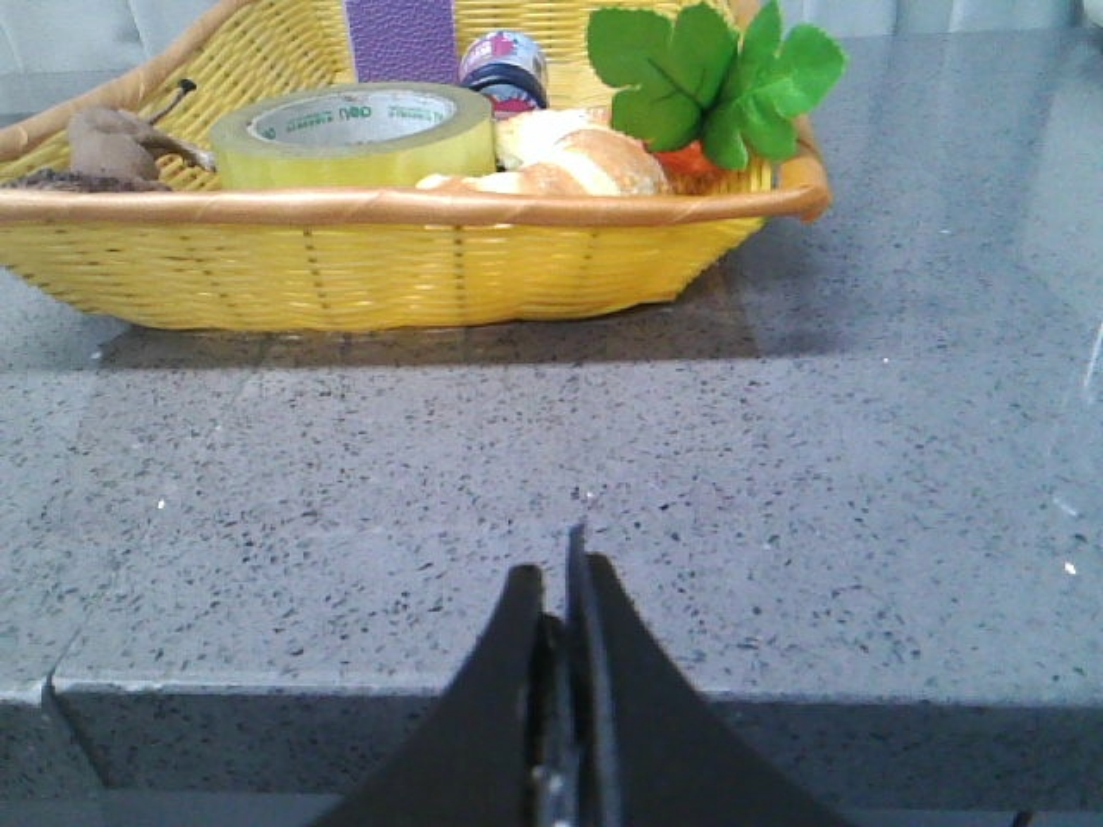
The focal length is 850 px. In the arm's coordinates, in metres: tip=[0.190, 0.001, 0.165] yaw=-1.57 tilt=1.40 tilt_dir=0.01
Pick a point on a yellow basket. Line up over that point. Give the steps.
Yellow basket: pixel (395, 259)
Where the gripper would land: below the picture
Error right in the picture ≈ -0.052 m
Error up in the picture ≈ 0.166 m
Picture right, in the arm's axes = (cos(yaw), sin(yaw)) = (cos(-1.57), sin(-1.57)) = (0.001, -1.000)
Picture up, in the arm's axes = (-sin(yaw), cos(yaw)) = (1.000, 0.001)
Move = error right × picture right + error up × picture up = -0.052 × (0.001, -1.000) + 0.166 × (1.000, 0.001) = (0.166, 0.052) m
New position = tip + move = (0.190, 0.001) + (0.166, 0.052) = (0.356, 0.053) m
Distance to move = √(0.166² + 0.052²) = 0.174 m
Lined up to begin with (within 0.02 m)? 0.174 ≥ 0.02, so no
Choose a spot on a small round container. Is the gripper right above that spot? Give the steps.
Small round container: pixel (505, 66)
Where the gripper would land: below the picture
Error right in the picture ≈ -0.023 m
Error up in the picture ≈ 0.356 m
Picture right, in the arm's axes = (cos(yaw), sin(yaw)) = (cos(-1.57), sin(-1.57)) = (0.001, -1.000)
Picture up, in the arm's axes = (-sin(yaw), cos(yaw)) = (1.000, 0.001)
Move = error right × picture right + error up × picture up = -0.023 × (0.001, -1.000) + 0.356 × (1.000, 0.001) = (0.356, 0.023) m
New position = tip + move = (0.190, 0.001) + (0.356, 0.023) = (0.546, 0.024) m
Distance to move = √(0.356² + 0.023²) = 0.357 m
Lined up (within 0.02 m)? 0.357 ≥ 0.02, so no
